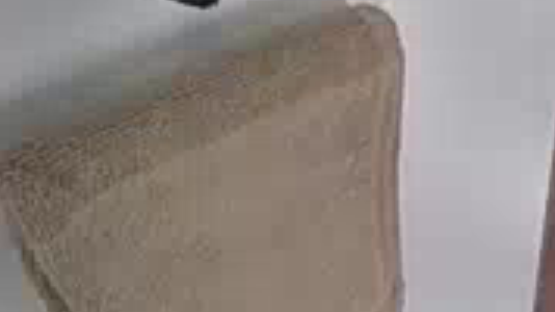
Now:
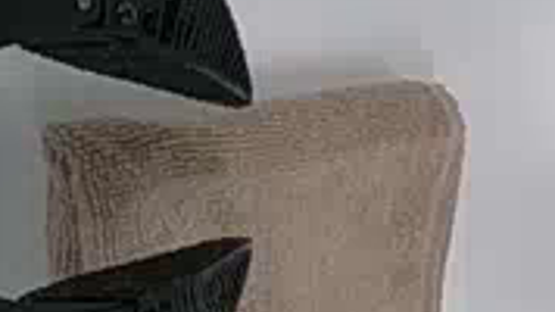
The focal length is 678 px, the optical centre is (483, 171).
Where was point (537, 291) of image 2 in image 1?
[505, 10]
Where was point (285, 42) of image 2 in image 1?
out of view
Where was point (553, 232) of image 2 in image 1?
out of view
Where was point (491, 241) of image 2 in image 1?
out of view
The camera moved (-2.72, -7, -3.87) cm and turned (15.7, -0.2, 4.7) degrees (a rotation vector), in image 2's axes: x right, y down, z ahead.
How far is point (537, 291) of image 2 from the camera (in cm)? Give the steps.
Match in image 1: (505, 10)
Lens distortion: small
Without the rotation = (505, 10) rotated by (-15.7, 0.2, -4.7) degrees = (501, 197)
Parallax in y = 197 - 291 = -94 px
Pixels from centre = 197 - 171 = 26 px
Depth = (focal length * move down - pixels from centre * move ahead) / parallax = (678 * (-7) - 26 * (-3.87)) / (-94) = (-4746 - (-100.62)) / (-94) = -4645.38 / (-94) = 49.4 cm
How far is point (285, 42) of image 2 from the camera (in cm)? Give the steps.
Match in image 1: out of view, so can't triangulate
Estimated depth ≈ 26.9 cm
